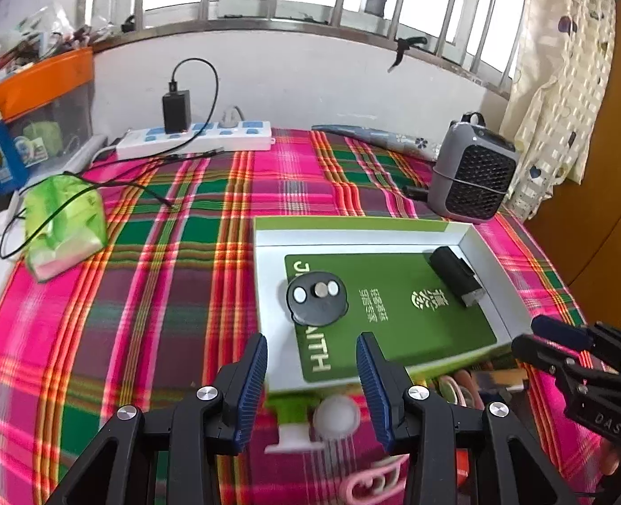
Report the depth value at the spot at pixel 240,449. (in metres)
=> Roughly 0.062 m.
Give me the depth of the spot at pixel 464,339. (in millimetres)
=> Approximately 207 mm.
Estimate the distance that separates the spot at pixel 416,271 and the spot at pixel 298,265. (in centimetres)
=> About 11.5 cm apart.
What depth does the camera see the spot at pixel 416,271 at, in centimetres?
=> Close to 25.5 cm.
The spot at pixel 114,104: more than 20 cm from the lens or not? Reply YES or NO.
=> YES.
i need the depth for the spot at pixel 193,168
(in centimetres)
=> 34.4 cm.
